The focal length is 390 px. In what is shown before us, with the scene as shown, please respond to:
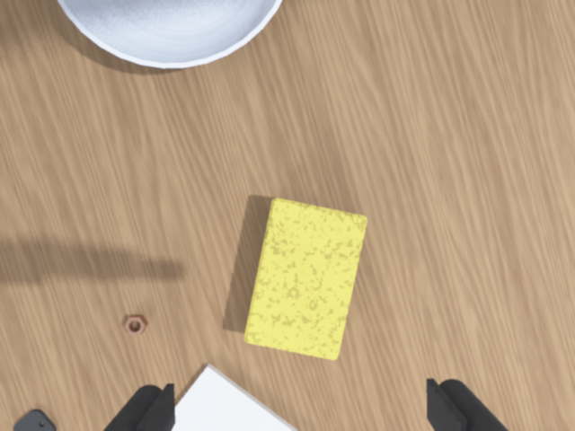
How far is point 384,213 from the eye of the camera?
0.283 m

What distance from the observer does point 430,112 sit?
0.920ft

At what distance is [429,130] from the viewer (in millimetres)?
281

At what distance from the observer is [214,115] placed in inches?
10.98

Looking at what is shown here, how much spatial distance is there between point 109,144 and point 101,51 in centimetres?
6.5

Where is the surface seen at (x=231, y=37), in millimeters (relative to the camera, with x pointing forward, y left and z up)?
(259, 37, 118)

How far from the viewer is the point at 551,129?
0.282 m

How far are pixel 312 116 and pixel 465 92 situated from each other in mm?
111

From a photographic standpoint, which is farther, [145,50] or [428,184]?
[428,184]

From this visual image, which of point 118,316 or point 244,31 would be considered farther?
point 118,316

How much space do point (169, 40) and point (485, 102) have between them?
227 millimetres

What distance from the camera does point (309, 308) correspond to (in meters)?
0.258

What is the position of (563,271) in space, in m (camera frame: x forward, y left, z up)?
(0.286, -0.202, -0.041)

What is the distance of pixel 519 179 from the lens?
0.929 ft

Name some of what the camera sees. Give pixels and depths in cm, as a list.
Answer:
- sponge [305, 278]: 25.7 cm
- nut [130, 324]: 28.1 cm

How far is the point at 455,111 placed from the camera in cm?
28.0

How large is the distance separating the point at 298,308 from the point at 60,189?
0.189 meters
